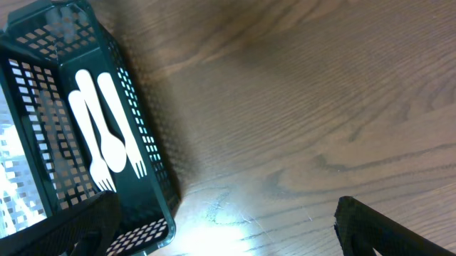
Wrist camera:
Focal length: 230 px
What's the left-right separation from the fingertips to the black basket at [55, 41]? Left by 22.5 centimetres
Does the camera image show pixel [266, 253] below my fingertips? Yes
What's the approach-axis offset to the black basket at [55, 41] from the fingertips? Around 24.7 centimetres
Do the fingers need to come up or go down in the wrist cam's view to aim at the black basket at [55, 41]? Up
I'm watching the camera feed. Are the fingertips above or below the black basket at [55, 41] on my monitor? Below
